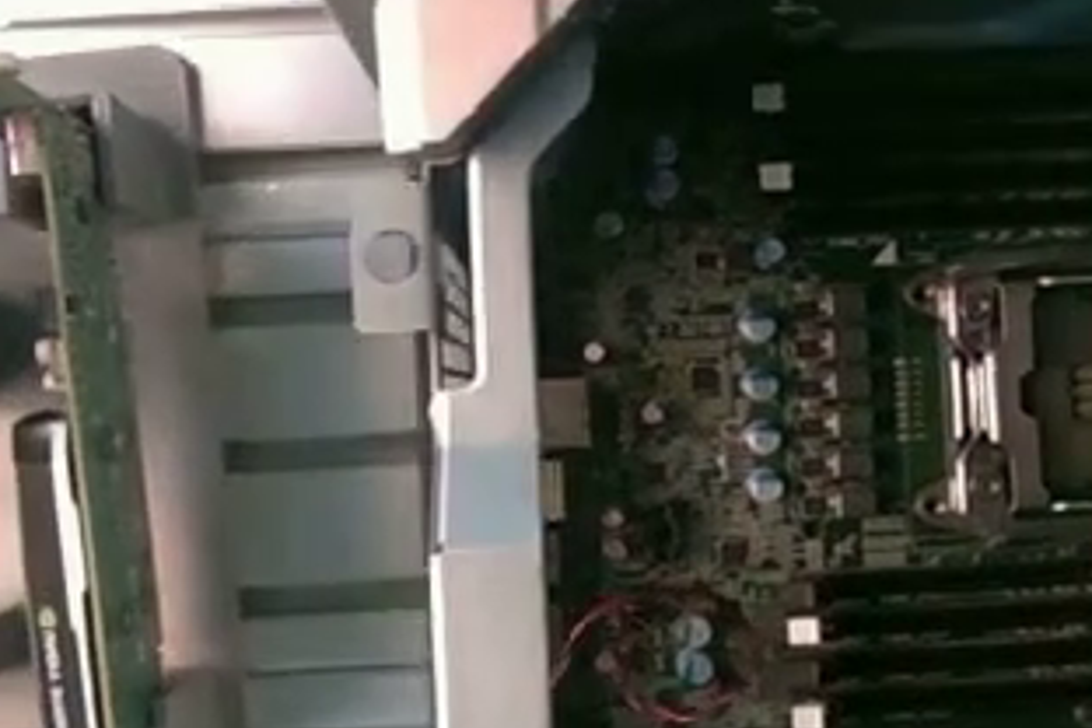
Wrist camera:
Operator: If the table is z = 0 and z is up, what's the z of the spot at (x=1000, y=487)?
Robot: 0.9 inches
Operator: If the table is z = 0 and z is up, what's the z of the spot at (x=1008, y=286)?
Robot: 1.0 inches
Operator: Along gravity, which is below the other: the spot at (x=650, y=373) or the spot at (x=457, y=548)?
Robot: the spot at (x=650, y=373)
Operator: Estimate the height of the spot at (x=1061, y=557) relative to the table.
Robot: 0.8 inches
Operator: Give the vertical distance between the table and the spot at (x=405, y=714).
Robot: 0.0 inches
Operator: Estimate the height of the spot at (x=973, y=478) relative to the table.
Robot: 0.9 inches
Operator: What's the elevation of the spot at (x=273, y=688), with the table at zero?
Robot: 0.0 inches
